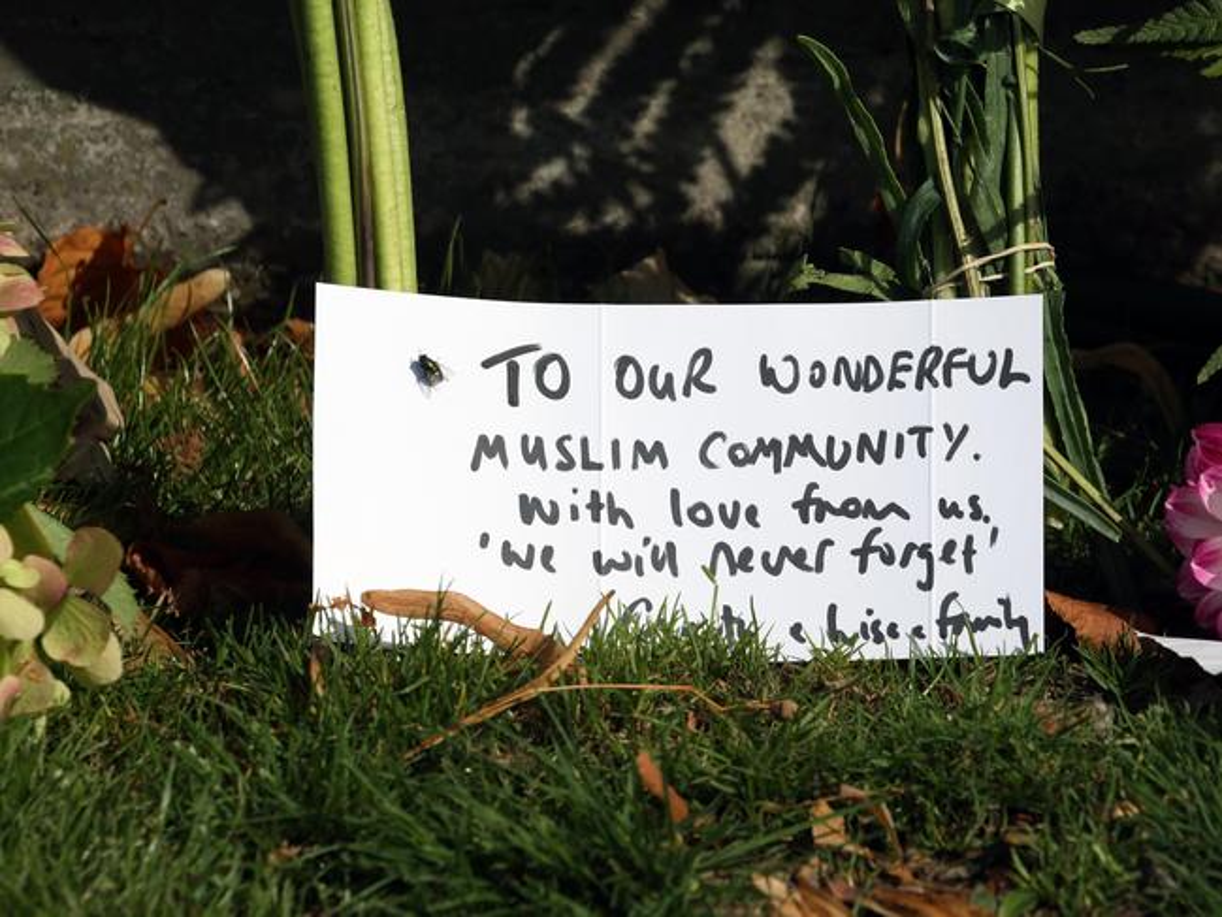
What depth would a depth sensor at the camera report for the thick green stalk located at <1029, 142>?
=> roughly 69.8 centimetres
I want to know how far the handwritten note is from the camera.
=> roughly 67.5 centimetres
Looking at this photo, what's the depth of the green flower stem located at <944, 157>?
=> roughly 69.3 centimetres
Of the two, the spot at pixel <2, 767> and the green leaf located at <1066, 392>, which is closest to the camera?
=> the spot at pixel <2, 767>
What's the 3D distance the thick green stalk located at <1029, 142> to the green leaf located at <1066, 392>?
=> roughly 7.2 centimetres
Under 50 centimetres from the camera, the spot at pixel <1134, 454>? (Y/N)
=> N
How far is the spot at pixel <661, 509> from me, looking through this camera?
=> roughly 67.3 centimetres
